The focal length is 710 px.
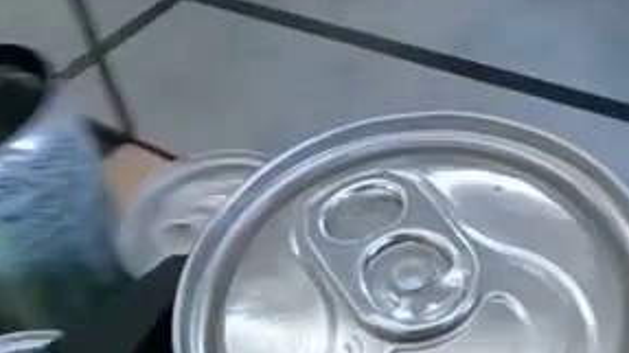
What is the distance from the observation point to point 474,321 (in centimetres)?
7.8

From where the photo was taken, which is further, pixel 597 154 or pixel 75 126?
pixel 597 154

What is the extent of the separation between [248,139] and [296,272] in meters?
1.74

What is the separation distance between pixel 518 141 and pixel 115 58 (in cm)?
220.0

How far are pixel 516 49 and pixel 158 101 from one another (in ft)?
3.25

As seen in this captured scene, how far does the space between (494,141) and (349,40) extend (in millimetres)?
2029

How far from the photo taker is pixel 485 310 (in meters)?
0.08

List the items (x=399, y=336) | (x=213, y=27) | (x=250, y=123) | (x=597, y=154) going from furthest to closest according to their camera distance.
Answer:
(x=213, y=27) > (x=250, y=123) > (x=597, y=154) > (x=399, y=336)

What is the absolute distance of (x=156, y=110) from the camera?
1.95 metres

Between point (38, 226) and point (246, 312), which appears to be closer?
point (246, 312)

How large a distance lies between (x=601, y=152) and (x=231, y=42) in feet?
3.66

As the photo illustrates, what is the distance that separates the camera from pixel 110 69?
6.992 feet

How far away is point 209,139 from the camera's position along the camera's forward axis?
72.34 inches

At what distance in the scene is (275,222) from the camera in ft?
0.29

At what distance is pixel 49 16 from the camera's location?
2424 millimetres

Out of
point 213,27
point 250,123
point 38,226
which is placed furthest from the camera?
point 213,27

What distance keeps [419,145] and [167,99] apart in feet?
6.38

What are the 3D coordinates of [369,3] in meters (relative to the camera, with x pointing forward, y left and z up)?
(2.227, -0.173, 0.538)

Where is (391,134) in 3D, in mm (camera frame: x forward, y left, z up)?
(95, -10, 6)

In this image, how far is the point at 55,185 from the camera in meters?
0.20

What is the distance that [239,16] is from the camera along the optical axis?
2264 millimetres

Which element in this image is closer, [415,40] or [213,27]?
[415,40]

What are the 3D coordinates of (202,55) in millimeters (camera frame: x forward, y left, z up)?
(2121, 324, 353)
